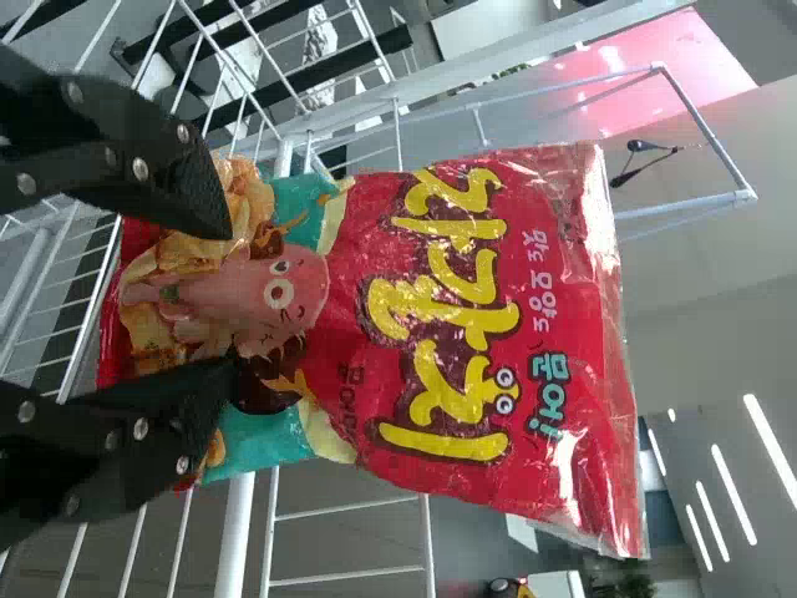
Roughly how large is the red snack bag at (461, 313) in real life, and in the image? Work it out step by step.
Actual size: about 13.5 cm
Opposite edges: (446, 161), (480, 502)
Size in the image = sqrt((480 - 446)^2 + (502 - 161)^2) = 343 px
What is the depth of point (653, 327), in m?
1.30
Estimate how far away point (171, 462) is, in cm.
13.2
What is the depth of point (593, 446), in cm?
16.7
